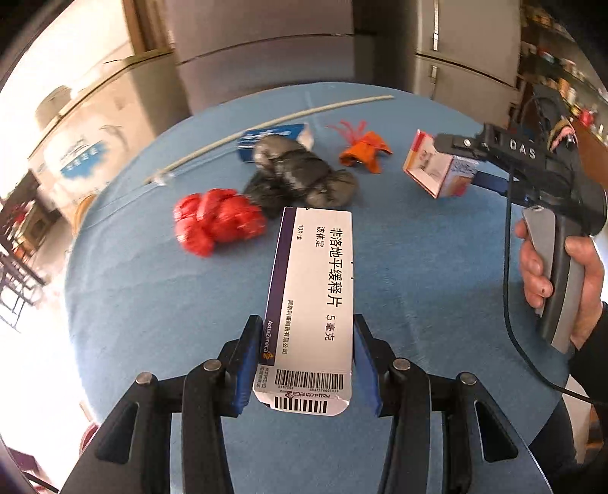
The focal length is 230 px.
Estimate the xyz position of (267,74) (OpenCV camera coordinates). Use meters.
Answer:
(-0.116, -0.588, 0.555)

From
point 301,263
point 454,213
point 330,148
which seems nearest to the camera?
point 301,263

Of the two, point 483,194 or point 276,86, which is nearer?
point 483,194

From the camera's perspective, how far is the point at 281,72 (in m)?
0.554

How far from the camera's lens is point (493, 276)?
0.165 metres

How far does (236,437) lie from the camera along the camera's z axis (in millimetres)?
120

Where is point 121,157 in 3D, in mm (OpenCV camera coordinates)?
(-847, -477, 754)

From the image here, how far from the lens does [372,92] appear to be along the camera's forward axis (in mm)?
467

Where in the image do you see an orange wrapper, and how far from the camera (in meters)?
(365, 152), 0.245 meters

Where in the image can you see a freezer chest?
(79,152)

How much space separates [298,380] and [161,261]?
19.0cm

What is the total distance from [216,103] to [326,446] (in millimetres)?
883

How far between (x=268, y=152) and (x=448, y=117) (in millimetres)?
451

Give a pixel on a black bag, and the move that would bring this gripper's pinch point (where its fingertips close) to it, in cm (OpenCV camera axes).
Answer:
(300, 178), offset (-0.3, -10.9, 7.2)

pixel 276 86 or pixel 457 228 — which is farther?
pixel 276 86

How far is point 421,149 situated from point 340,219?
0.138 meters

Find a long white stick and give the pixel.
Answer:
(266, 125)

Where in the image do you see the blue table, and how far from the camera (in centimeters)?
(418, 304), 16.2 centimeters

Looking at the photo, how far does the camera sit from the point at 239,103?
0.476 meters

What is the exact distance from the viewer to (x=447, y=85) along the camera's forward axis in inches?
21.15

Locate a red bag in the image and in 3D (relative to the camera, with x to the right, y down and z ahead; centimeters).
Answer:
(216,222), at (-7.3, -3.2, 18.3)

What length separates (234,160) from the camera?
298 mm

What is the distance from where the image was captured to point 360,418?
122 mm
